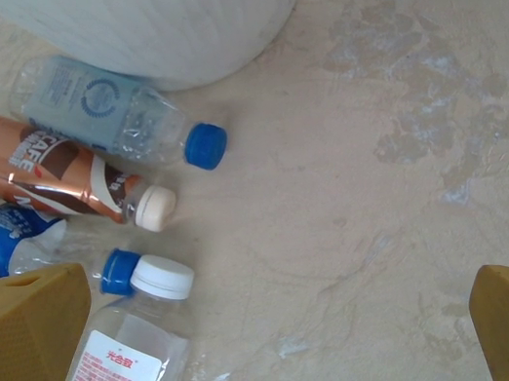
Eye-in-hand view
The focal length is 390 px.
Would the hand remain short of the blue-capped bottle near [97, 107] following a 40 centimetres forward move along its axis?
No

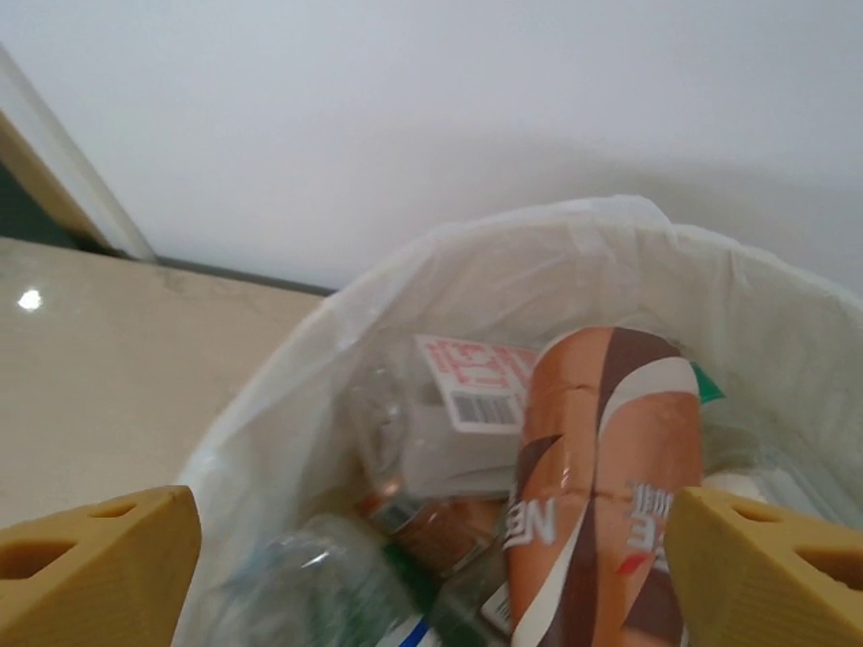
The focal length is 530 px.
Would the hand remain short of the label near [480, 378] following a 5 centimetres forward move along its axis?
Yes

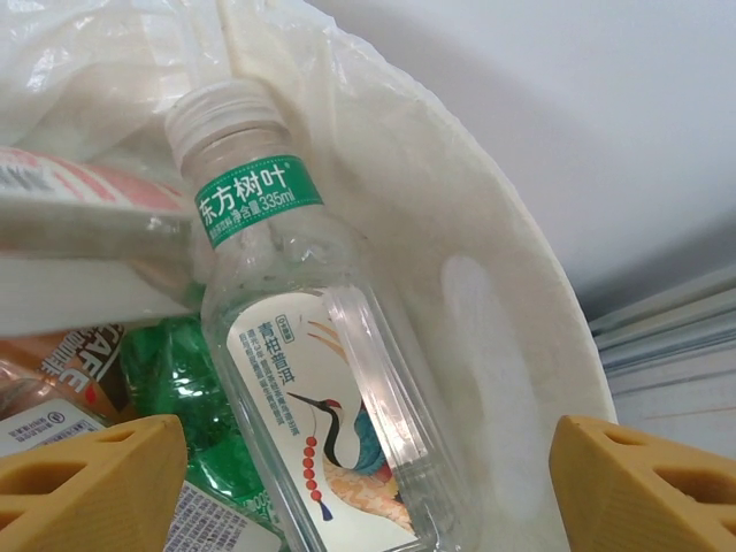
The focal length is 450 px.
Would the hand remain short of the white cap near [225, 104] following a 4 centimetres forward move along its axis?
Yes

